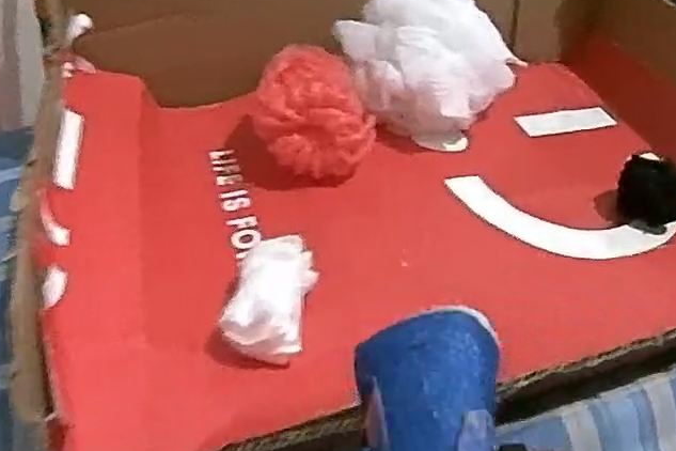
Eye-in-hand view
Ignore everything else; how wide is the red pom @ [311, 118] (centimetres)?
5.0 cm

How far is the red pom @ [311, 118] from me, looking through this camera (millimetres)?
299 mm

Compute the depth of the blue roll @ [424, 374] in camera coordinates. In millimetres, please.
124 mm

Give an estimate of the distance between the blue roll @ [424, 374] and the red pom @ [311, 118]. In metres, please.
0.209 m

